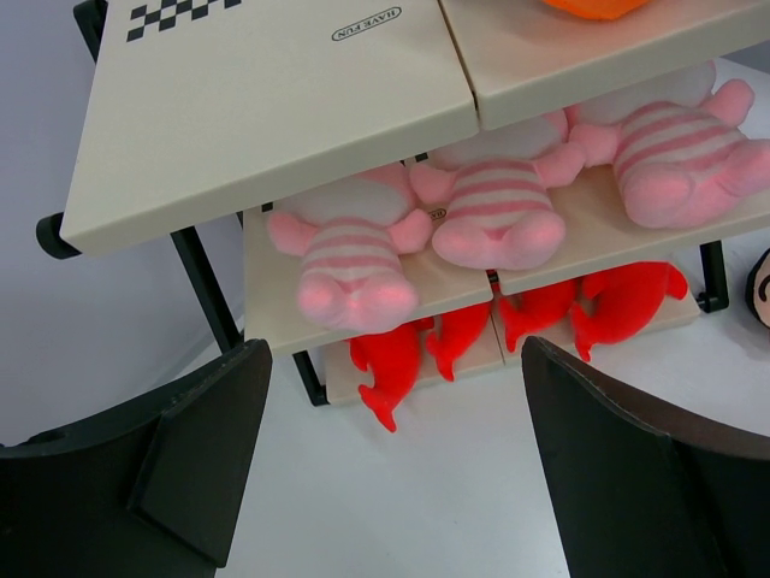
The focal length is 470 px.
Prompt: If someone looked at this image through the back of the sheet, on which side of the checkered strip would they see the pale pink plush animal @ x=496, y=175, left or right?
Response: left

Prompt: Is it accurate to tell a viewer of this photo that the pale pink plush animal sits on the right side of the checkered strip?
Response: yes

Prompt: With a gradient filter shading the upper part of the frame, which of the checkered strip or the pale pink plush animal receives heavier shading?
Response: the checkered strip

